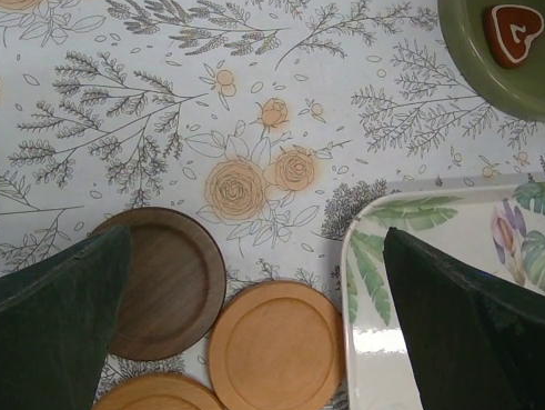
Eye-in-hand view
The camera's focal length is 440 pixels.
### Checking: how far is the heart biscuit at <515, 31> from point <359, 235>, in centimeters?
18.9

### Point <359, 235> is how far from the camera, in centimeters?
29.0

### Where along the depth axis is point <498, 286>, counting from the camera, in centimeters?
9.6

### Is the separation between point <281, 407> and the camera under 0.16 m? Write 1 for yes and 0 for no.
0

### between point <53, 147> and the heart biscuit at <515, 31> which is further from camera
heart biscuit at <515, 31>

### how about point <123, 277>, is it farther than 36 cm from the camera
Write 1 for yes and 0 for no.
0

